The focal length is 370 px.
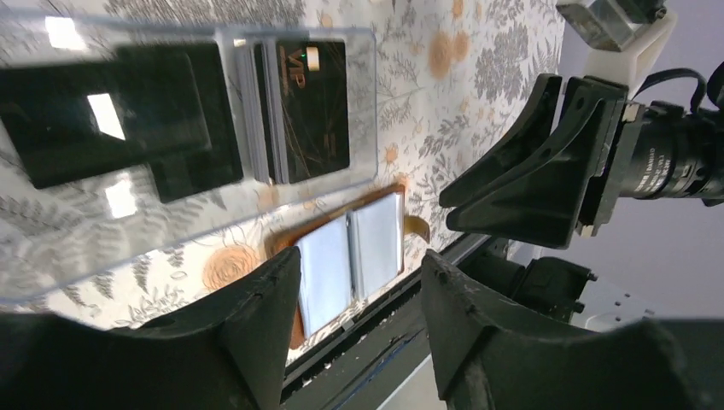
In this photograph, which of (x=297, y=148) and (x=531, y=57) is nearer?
(x=297, y=148)

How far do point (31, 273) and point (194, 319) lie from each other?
0.541ft

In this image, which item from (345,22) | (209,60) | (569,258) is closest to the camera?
(209,60)

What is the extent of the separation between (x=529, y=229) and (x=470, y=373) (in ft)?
0.622

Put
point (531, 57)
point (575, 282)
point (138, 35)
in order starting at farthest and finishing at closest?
point (531, 57)
point (575, 282)
point (138, 35)

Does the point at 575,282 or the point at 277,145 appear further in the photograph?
the point at 575,282

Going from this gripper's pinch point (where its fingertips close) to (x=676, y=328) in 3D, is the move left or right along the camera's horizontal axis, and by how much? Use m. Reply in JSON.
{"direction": "right", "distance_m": 0.031}

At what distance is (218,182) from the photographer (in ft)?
0.768

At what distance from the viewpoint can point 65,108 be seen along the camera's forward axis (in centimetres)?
17.2

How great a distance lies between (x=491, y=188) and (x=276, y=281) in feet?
0.583

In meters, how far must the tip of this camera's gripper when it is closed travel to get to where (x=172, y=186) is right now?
0.133

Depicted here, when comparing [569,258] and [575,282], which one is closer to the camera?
[575,282]

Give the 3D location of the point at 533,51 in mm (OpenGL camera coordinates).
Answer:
(251, 233, -540)

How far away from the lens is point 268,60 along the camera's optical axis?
207 millimetres

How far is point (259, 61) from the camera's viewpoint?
208 mm

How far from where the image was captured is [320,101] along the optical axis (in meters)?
0.233

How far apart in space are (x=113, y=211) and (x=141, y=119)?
52 millimetres

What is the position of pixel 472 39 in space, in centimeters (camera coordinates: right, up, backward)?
(12.3, 19.2, -41.4)

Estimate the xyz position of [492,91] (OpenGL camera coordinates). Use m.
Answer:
(0.167, 0.153, -0.477)

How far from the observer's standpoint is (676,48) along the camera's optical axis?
546 mm

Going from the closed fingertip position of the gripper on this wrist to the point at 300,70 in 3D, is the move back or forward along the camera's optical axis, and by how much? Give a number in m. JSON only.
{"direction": "forward", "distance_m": 0.067}

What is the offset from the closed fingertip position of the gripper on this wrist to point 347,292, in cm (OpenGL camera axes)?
(-1.3, -6.1, -20.3)

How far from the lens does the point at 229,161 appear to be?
235mm

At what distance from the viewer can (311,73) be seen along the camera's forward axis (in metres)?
0.222

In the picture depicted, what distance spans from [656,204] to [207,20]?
74.8 cm

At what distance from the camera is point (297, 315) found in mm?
310

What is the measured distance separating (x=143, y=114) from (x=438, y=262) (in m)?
0.176
